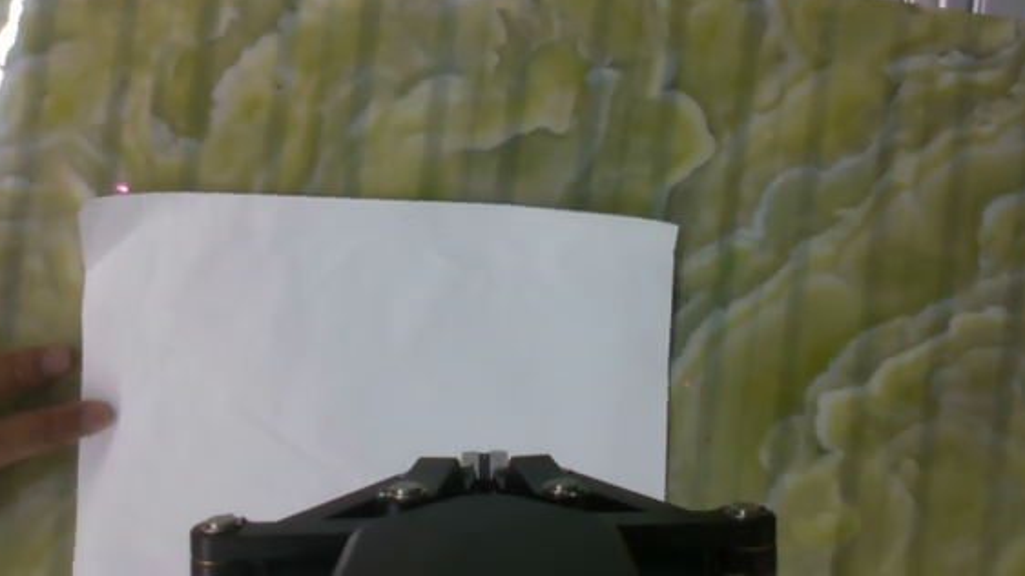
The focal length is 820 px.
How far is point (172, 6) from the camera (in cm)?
41.8
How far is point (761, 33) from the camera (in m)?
0.438
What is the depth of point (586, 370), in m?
0.428
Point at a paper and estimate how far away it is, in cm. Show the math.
Position in the image: (332, 338)
Edge pixels: (83, 383), (667, 393)
Size in pixels = √((667 − 83)² + (393 − 383)²) = 584 px
True size ≈ 29.6 cm
Distance from the camera = focal length × true size ÷ size in pixels = 820 × 29.6 ÷ 584 = 41.6 cm
